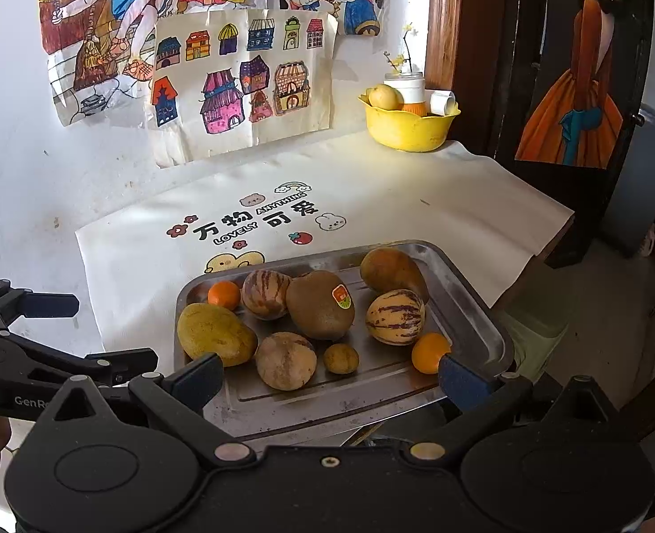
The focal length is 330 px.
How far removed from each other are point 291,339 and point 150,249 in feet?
0.897

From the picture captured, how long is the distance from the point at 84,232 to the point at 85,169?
0.101 meters

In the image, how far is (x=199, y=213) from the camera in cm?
47.5

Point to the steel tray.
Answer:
(474, 307)

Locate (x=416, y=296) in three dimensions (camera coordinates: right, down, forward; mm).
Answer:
(77, 26, 282)

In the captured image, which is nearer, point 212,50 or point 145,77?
point 145,77

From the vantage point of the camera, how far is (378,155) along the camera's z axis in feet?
2.063

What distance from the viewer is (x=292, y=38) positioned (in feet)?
1.650

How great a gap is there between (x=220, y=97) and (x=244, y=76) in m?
0.056

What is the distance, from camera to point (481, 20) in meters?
0.560

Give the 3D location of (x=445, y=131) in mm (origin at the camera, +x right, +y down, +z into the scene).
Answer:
(235, -271, 603)

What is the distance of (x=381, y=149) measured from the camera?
0.651 m

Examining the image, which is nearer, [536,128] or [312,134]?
[312,134]

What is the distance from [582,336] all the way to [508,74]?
1.009 meters

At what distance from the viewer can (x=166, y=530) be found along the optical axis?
0.033 m

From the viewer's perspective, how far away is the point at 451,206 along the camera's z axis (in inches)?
19.54

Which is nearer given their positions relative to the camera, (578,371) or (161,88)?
(161,88)

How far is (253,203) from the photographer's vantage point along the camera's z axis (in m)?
0.493
